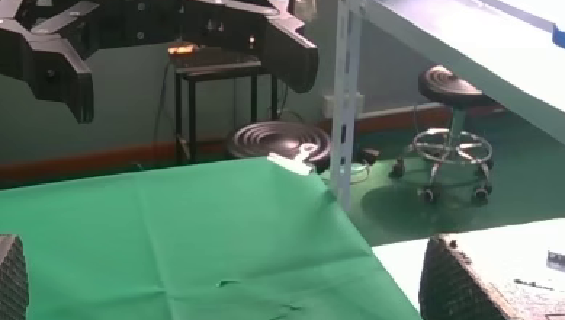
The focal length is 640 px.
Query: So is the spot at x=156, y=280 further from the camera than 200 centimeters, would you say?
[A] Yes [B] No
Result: [B] No
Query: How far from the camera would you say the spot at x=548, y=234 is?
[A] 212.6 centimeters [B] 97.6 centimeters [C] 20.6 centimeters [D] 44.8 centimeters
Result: [B] 97.6 centimeters
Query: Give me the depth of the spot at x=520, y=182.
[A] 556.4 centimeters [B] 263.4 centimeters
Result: [B] 263.4 centimeters
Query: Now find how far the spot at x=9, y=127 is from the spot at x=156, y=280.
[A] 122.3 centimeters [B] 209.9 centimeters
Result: [B] 209.9 centimeters
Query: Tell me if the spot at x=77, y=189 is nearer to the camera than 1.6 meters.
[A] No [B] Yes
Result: [B] Yes
